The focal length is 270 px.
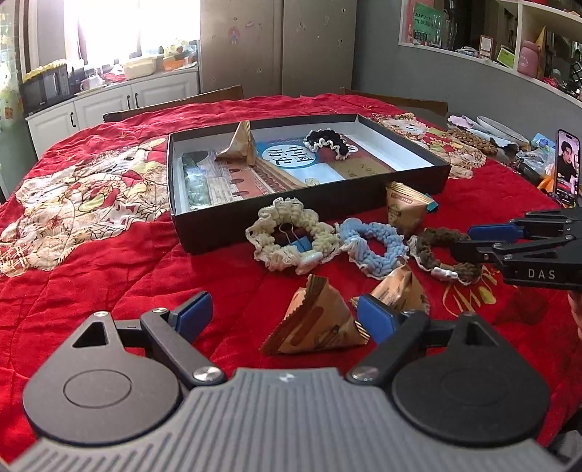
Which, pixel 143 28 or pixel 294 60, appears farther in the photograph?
pixel 143 28

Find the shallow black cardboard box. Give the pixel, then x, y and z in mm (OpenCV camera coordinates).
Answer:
(218, 232), at (-56, 2, 215)

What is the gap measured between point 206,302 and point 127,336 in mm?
51

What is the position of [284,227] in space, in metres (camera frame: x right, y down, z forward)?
(-0.003, -0.003, 0.219)

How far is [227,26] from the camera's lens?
3.555 ft

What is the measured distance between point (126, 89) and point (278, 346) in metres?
1.888

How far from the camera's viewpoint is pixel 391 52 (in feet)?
3.843

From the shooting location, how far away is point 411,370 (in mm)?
58

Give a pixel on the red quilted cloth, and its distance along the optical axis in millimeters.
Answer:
(91, 276), 189 millimeters

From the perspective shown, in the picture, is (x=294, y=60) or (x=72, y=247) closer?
(x=72, y=247)

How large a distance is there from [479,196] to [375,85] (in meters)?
1.371

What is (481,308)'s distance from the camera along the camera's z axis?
0.170 meters

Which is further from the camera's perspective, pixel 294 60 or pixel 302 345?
pixel 294 60

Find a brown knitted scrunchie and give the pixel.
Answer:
[442, 254]

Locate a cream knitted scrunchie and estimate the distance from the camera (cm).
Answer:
(291, 236), 21.8 cm

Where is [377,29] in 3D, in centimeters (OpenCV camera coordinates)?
(52.0, -117.5, 119.2)

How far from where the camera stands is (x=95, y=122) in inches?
54.55

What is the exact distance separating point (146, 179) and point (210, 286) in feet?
0.682

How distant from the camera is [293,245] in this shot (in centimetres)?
21.2

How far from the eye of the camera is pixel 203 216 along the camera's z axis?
20.1 cm

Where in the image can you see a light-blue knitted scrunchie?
[375,247]

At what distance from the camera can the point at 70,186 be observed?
12.24 inches

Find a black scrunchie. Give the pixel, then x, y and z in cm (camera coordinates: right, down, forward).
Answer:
(327,143), at (5.2, -11.2, 33.4)
